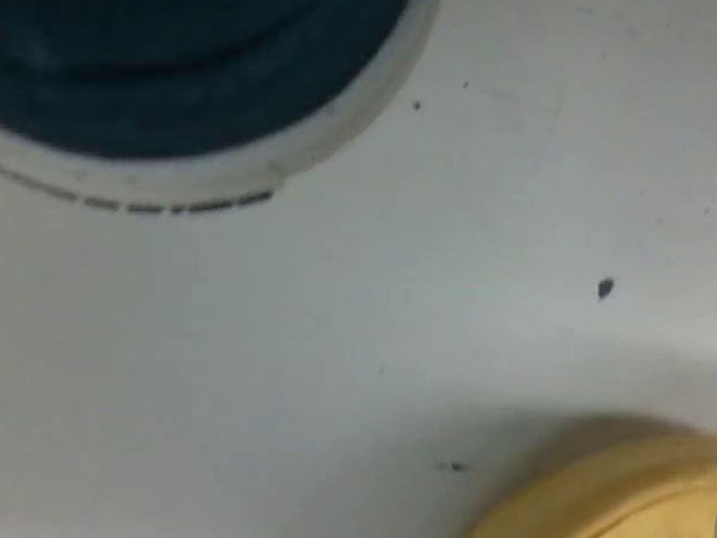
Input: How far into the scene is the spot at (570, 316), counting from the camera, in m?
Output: 0.221 m
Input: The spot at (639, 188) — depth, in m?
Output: 0.222 m
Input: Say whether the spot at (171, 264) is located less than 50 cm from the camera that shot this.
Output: Yep
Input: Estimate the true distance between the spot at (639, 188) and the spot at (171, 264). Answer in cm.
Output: 10.0 cm
